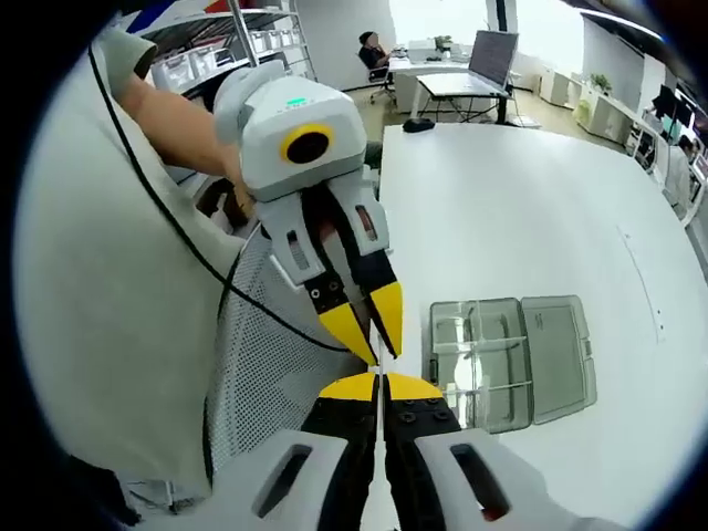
what's the gap in depth from the point at <312, 85> to the point at <304, 394>
Measure in cm. Answer: 14.9
Where along the depth axis is the point at <478, 335>, counting from the camera, in cm? Answer: 27.9
Is the point at <373, 289> nearer than 8 centimeters to the camera or not? True or false? Answer: false
From the camera, how far is the point at <315, 333>, in cm? Answer: 27.7
Need depth of the point at <292, 170> from the camera. Measure in cm. Answer: 11.3
what is distance of the point at <183, 197> to the camera
Measure in cm. Answer: 18.0
